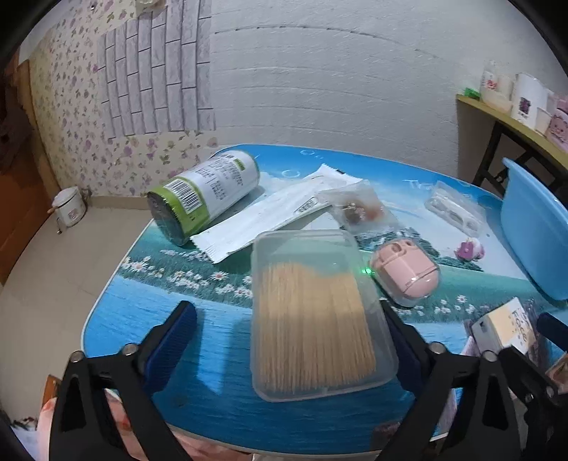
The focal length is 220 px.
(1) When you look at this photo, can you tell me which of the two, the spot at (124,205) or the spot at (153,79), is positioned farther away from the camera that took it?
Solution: the spot at (124,205)
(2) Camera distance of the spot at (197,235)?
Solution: 14.6cm
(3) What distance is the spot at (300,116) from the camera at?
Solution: 67.5cm
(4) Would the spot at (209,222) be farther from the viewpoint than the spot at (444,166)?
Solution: no
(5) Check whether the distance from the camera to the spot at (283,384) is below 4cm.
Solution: no
